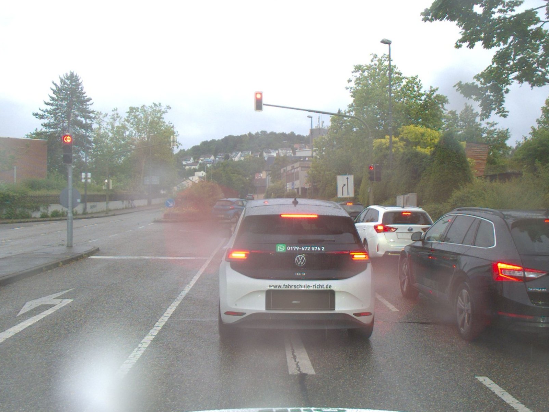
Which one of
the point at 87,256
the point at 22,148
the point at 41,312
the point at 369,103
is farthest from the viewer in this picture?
the point at 22,148

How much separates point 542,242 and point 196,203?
33262mm

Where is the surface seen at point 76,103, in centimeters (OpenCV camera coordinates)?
(-2842, -1394, 7925)

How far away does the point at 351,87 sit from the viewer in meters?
56.8

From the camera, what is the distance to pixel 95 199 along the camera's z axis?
2112 inches

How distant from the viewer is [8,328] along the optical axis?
6.67 metres

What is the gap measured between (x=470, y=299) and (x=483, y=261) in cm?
59

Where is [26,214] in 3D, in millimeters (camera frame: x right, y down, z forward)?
(-19060, 584, 42609)

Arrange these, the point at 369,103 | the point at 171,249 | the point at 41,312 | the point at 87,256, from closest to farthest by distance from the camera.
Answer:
the point at 41,312 < the point at 87,256 < the point at 171,249 < the point at 369,103

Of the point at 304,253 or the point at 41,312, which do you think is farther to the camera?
the point at 41,312

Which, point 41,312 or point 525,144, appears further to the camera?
point 525,144

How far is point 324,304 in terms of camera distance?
5.70 meters

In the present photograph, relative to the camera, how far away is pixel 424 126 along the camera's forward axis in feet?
165

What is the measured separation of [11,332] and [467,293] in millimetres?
5281

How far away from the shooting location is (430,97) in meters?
57.1

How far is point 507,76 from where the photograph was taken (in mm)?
15054

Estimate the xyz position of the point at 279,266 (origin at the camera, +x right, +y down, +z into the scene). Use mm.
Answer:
(52, 606, 5802)

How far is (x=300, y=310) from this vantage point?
18.7 ft

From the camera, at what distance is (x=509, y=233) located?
580 cm

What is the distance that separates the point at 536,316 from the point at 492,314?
1.40 feet

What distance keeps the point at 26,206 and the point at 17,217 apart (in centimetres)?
121

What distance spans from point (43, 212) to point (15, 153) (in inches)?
1463
